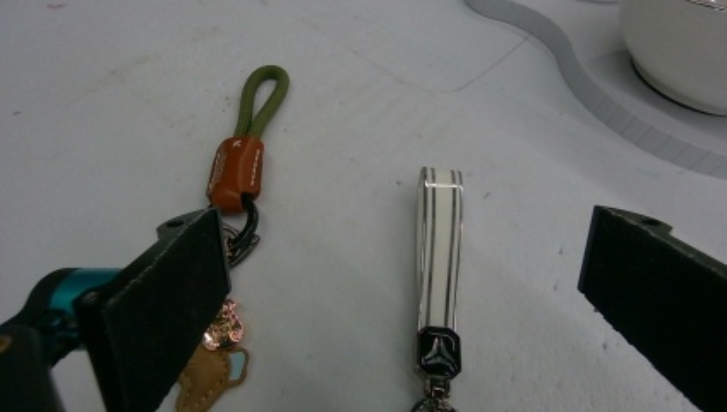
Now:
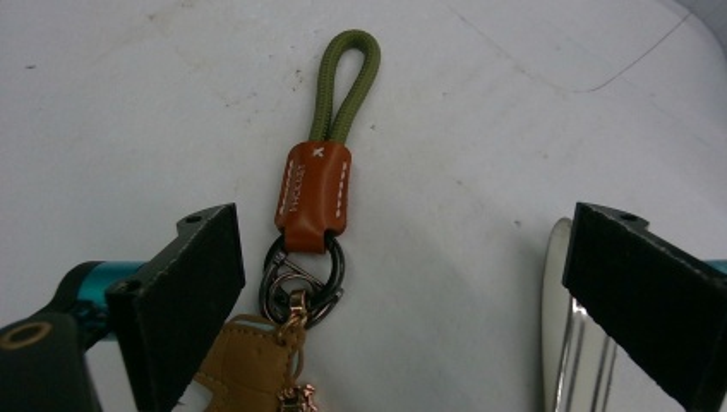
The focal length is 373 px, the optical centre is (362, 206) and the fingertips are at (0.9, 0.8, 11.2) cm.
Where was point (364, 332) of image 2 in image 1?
[276, 265]
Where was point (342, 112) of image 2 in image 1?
[257, 118]
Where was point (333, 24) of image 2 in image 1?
[254, 64]
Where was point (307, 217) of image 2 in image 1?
[229, 187]
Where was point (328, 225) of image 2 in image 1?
[243, 189]
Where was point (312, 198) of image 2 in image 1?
[232, 174]
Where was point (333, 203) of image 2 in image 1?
[248, 176]
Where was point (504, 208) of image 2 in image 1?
[388, 173]
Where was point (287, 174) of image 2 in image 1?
[215, 162]
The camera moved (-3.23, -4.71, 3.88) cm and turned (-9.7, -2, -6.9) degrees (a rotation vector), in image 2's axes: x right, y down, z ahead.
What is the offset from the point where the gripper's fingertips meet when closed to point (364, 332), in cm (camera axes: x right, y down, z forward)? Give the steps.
Match in image 1: (276, 265)
Lens distortion: small
With the camera's turn undone = (276, 265) rotated by (9.7, 2, 6.9) degrees = (288, 192)
Parallax in y = 192 - 332 = -140 px
Pixels from centre = 192 - 206 = -14 px
Depth = (focal length × move down - pixels from centre × move ahead) / parallax = (373 × (-4.71) - (-14) × 3.88) / (-140) = (-1756.83 - (-54.32)) / (-140) = -1702.51 / (-140) = 12.2 cm
Right of the camera = (x - centre x) × depth / focal length = (364 - 362) × 12.2 / 373 = 0.1 cm
Down from the camera = (y - centre y) × depth / focal length = (332 - 206) × 12.2 / 373 = 4.1 cm
From the fingertips = (right, down, depth) - fingertips = (0.1, 4.1, 12.2) - (0.9, 0.8, 11.2) = (-0.8, 3.3, 1.0) cm
Between the fingers? no
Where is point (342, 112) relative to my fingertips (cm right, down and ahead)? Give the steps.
Match in image 1: (257, 118)
Lens distortion: small
With the camera's turn undone = (257, 118) rotated by (9.7, 2, 6.9) degrees = (281, 37)
Parallax in y = 37 - 112 = -75 px
Pixels from centre = 37 - 206 = -169 px
Depth = (focal length × move down - pixels from centre × move ahead) / parallax = (373 × (-4.71) - (-169) × 3.88) / (-75) = (-1756.83 - (-655.72)) / (-75) = -1101.11 / (-75) = 14.7 cm
Right of the camera = (x - centre x) × depth / focal length = (342 - 362) × 14.7 / 373 = -0.8 cm
Down from the camera = (y - centre y) × depth / focal length = (112 - 206) × 14.7 / 373 = -3.7 cm
From the fingertips = (right, down, depth) - fingertips = (-0.8, -3.7, 14.7) - (0.9, 0.8, 11.2) = (-1.7, -4.5, 3.5) cm
Between the fingers? no
